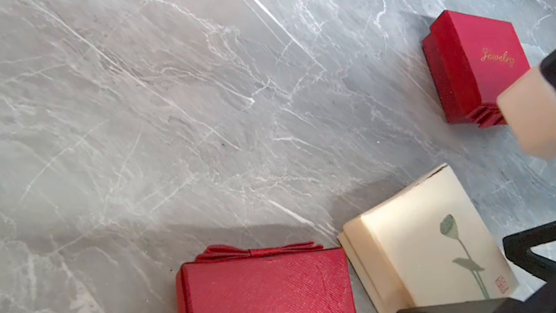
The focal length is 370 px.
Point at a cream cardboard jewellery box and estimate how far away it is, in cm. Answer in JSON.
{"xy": [425, 255], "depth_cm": 22.1}
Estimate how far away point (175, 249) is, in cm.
20.0
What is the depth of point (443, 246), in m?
0.23
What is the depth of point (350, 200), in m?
0.26
